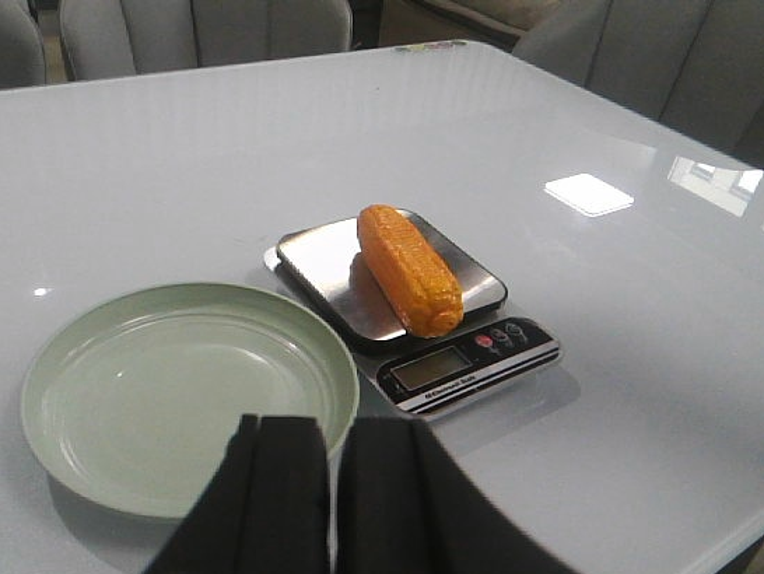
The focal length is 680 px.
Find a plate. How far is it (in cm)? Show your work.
Location: (136, 398)
Edge pixels: (37, 455), (330, 330)
Apparent span = √((330 − 37)² + (455 − 330)²) = 319 px
Physical span ≈ 19.4 cm
Distance from the camera = focal length × physical span ÷ apparent span = 680 × 19.4 ÷ 319 = 41.4 cm
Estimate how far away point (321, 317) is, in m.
0.48
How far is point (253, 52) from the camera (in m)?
1.21
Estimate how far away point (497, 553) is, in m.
0.08
